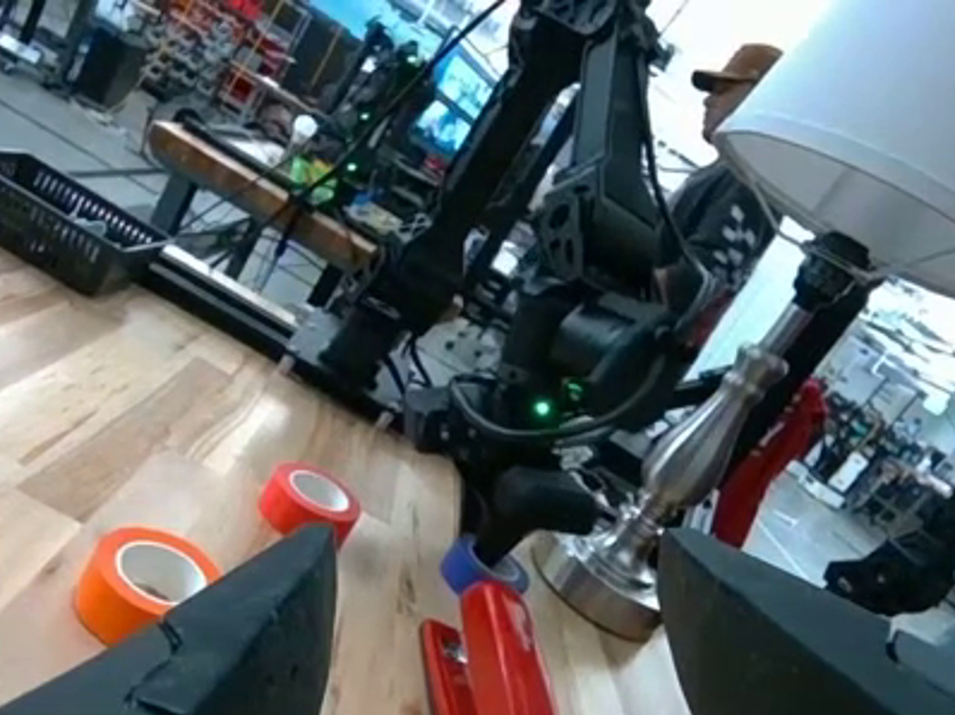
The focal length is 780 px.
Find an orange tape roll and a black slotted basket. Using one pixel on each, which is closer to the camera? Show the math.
Orange tape roll: at (149, 567), depth ≈ 36.4 cm
Black slotted basket: at (17, 200), depth ≈ 60.5 cm
Compare the depths: 36.4 < 60.5
Closer to the camera: orange tape roll
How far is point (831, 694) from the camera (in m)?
0.07
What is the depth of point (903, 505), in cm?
424.4
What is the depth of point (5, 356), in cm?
49.2
